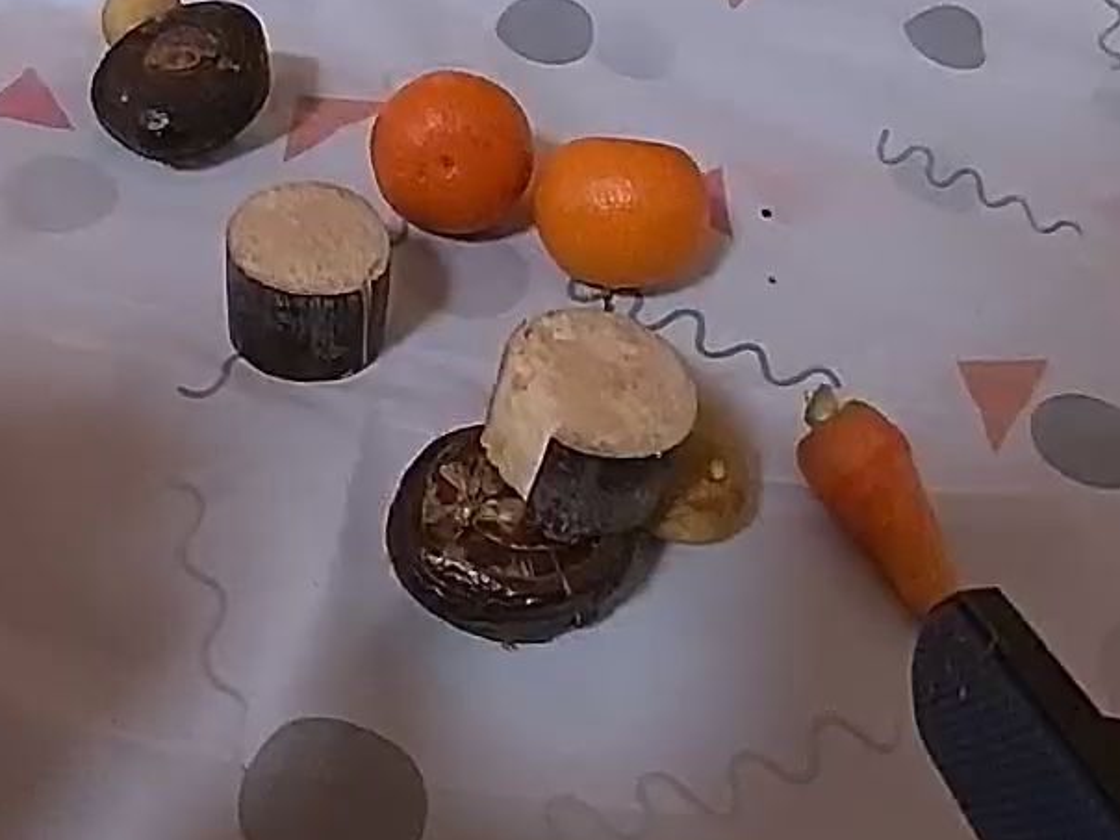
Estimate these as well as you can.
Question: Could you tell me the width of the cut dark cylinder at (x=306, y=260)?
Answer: Approximately 3.3 cm.

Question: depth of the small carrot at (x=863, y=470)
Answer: Approximately 21.3 cm.

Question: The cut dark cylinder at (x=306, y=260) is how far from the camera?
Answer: About 23.5 cm from the camera.

